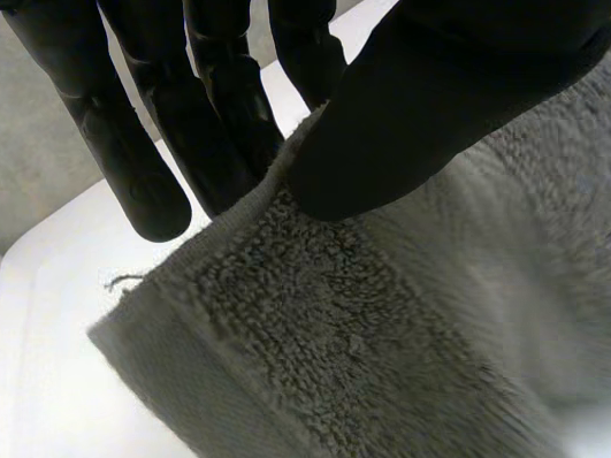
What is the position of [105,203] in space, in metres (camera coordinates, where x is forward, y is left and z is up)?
(0.589, 0.267, 0.035)

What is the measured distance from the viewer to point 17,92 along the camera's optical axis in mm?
575

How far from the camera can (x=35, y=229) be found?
2.095 feet

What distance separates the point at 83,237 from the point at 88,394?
268 millimetres

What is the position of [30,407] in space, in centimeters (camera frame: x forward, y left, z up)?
(33.8, 21.4, -14.0)

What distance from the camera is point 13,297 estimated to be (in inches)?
19.74

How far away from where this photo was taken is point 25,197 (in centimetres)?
62.9

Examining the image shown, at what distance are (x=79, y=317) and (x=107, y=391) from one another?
11.9cm

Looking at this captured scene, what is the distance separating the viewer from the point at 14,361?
0.40 m

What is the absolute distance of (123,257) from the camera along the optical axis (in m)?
0.45

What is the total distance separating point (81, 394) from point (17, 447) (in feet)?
0.18

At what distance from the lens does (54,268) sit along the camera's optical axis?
0.51 m

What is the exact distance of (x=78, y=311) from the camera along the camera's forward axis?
0.41 meters

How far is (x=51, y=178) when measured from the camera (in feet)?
2.08

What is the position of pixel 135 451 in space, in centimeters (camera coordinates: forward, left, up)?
(26.7, 10.3, -13.6)
